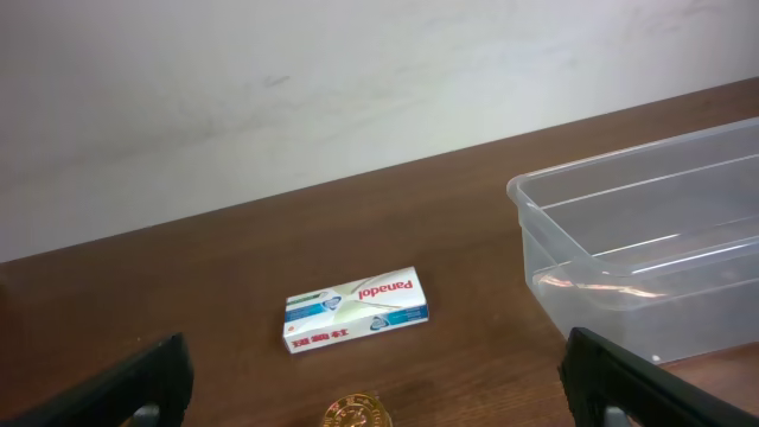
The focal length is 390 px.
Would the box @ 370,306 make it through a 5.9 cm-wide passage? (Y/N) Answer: Y
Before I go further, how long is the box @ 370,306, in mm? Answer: 122 mm
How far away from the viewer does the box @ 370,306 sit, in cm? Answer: 32.6 cm
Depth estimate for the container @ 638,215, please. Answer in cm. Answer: 33.1 cm
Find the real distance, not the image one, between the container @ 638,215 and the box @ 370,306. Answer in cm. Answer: 24.5 cm
